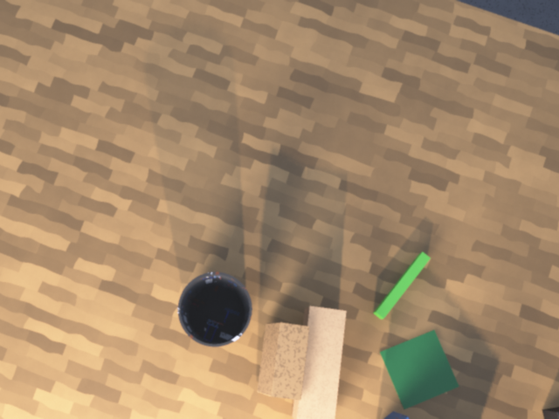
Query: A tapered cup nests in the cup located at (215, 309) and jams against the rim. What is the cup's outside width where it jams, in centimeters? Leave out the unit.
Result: 8.2
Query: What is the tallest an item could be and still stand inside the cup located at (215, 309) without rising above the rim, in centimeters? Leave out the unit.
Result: 10.0
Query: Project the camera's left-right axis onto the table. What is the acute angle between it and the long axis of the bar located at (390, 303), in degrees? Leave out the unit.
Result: 51
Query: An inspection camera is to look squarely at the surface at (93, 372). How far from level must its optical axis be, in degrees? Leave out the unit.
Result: 90
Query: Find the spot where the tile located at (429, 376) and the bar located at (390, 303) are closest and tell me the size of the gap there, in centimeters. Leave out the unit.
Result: 3.8
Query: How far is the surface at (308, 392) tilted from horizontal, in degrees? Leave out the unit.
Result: 0
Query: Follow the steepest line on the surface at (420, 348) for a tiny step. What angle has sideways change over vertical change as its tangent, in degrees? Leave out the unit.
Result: 90
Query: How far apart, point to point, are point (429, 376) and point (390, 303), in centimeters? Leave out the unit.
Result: 10.8
